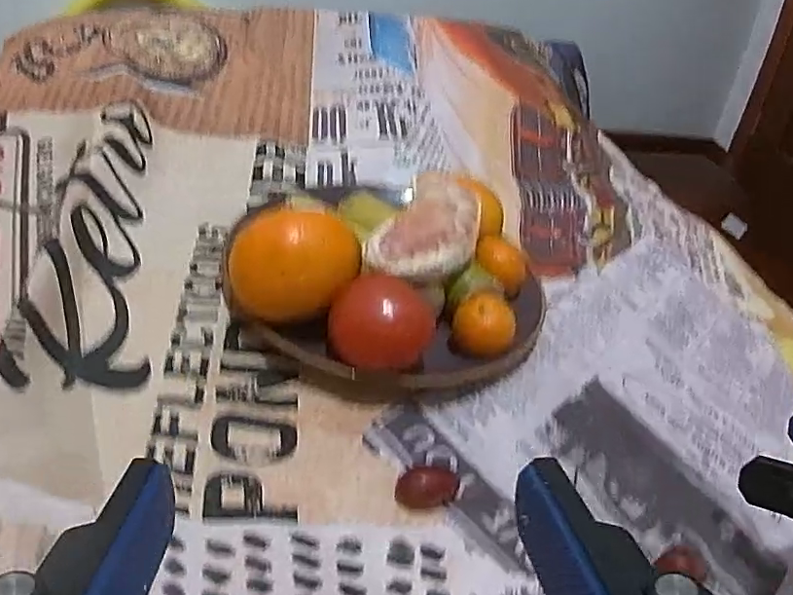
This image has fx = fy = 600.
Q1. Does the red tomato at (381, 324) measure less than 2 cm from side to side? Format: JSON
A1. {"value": false}

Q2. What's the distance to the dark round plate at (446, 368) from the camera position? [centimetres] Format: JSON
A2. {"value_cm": 30.5}

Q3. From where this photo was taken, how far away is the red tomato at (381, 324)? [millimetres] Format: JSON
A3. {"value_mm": 272}

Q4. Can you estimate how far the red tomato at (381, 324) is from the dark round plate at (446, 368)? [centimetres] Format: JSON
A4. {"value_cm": 5.3}

